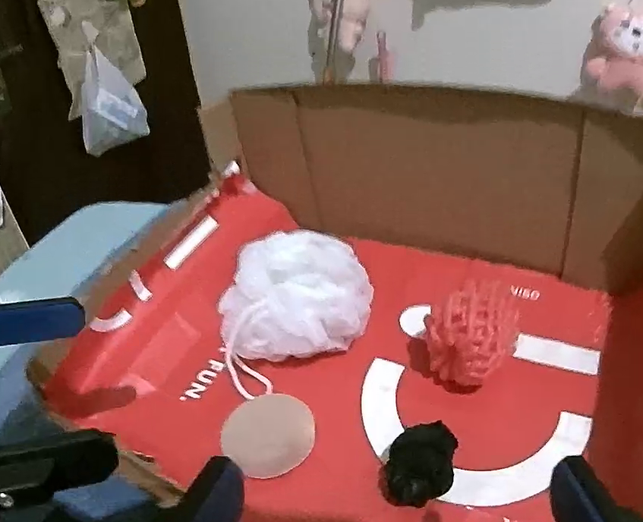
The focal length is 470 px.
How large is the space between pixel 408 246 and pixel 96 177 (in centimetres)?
128.8

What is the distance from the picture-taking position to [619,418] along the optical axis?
0.204 meters

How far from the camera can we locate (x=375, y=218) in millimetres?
376

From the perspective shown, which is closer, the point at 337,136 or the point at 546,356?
the point at 546,356

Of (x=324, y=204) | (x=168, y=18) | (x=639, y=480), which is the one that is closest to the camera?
(x=639, y=480)

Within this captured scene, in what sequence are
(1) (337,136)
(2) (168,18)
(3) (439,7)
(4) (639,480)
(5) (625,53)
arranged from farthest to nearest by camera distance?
(2) (168,18) → (3) (439,7) → (5) (625,53) → (1) (337,136) → (4) (639,480)

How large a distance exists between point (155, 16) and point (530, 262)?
1540 mm

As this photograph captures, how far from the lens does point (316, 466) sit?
0.756 feet

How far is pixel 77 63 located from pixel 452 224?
127.4 centimetres

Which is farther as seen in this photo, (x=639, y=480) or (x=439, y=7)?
(x=439, y=7)

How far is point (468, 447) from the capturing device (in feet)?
0.731

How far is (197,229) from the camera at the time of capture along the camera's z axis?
38.0 centimetres

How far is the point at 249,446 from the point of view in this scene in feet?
0.784

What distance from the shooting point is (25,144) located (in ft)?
3.623

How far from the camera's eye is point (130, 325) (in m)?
0.326

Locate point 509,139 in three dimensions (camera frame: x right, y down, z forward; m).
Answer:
(0.118, -0.083, 0.279)

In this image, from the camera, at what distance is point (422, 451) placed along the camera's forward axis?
0.196 meters

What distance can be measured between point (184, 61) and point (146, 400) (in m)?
1.551

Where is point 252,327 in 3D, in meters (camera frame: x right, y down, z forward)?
(-0.042, 0.039, 0.276)

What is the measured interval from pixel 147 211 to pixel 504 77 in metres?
0.936

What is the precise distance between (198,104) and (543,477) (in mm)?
1727

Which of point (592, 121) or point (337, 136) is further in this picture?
point (337, 136)

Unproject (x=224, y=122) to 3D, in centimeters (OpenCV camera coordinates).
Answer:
(-8.5, -12.0, 38.4)
